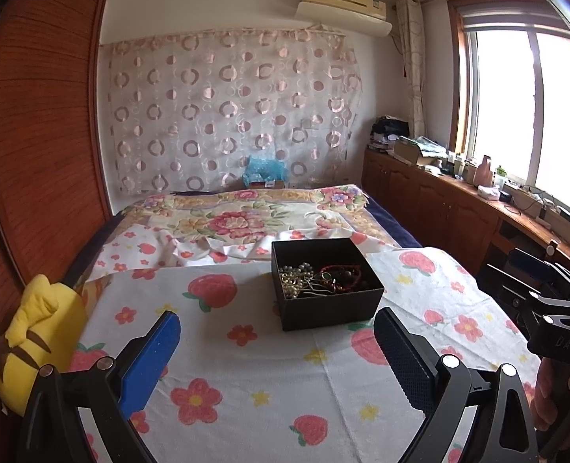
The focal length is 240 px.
What's the distance from my viewpoint to pixel (265,178)? I need it in cm. Leave out the unit.
204.9
What's the camera depth reading for pixel (288,104)? I need it in cm. Leave out the unit.
189.3
the depth at pixel (463,273)? I need it in cm. Leave out the unit.
39.1
Depth check: is pixel (257,219) in front of pixel (368,256) from the camera's point of view?
no
I'd like the distance from the camera to pixel (190,349). I need it in cm. Leave out the unit.
24.9
Not the pixel distance, the real one: how far is pixel (463,273) from pixel (288,104)? I need it in cm. Leave out the unit.
193.6
Compute the norm of the vector from pixel (190,349) to pixel (368,256). I need it in cm. Leave out the unit.
34.3
